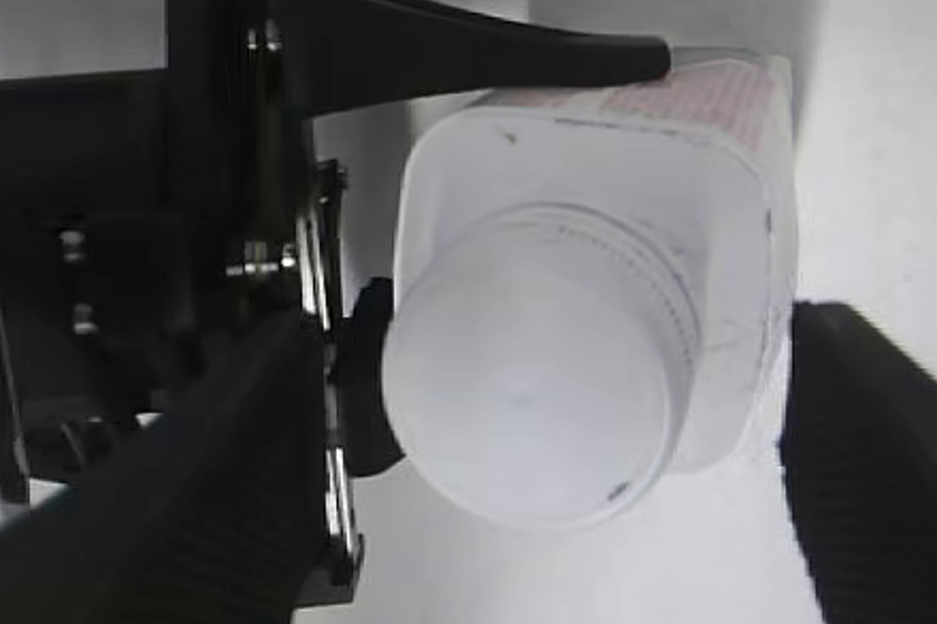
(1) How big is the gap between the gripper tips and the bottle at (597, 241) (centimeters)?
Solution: 2.4 centimetres
